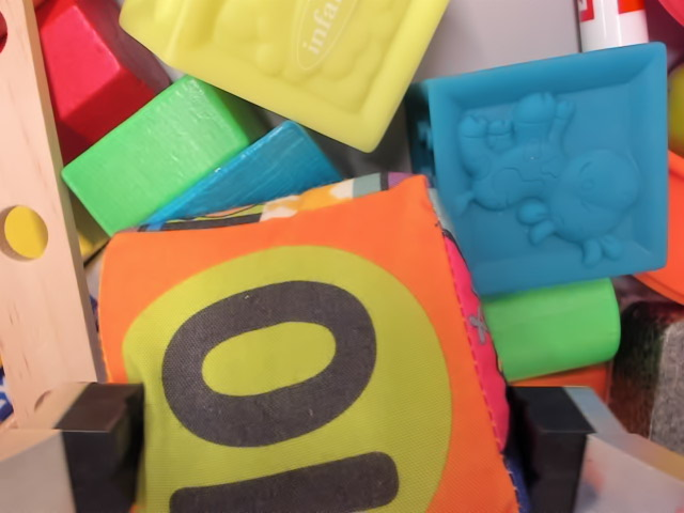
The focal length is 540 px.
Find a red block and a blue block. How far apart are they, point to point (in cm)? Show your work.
Red block: pixel (103, 75), depth ≈ 14.0 cm
Blue block: pixel (542, 154), depth ≈ 13.0 cm
Difference across the image ≈ 11.1 cm
Depth difference = 14.0 - 13.0 = 1.0 cm
Distance = sqrt(difference across the image^2 + depth difference^2) = sqrt(11.1^2 + 1.0^2) = 11.1 cm
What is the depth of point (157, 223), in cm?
11.7
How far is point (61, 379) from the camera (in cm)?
14.8
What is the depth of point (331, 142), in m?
0.179
